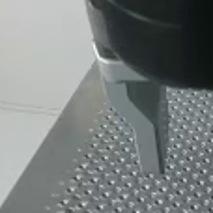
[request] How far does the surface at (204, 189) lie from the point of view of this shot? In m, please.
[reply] Approximately 0.635 m
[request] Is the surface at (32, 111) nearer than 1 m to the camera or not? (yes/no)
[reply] No
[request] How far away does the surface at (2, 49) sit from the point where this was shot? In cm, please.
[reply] Approximately 183.4 cm
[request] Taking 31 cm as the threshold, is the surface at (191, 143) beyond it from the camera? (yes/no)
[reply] Yes
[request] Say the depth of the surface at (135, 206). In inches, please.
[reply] Approximately 24.5 in
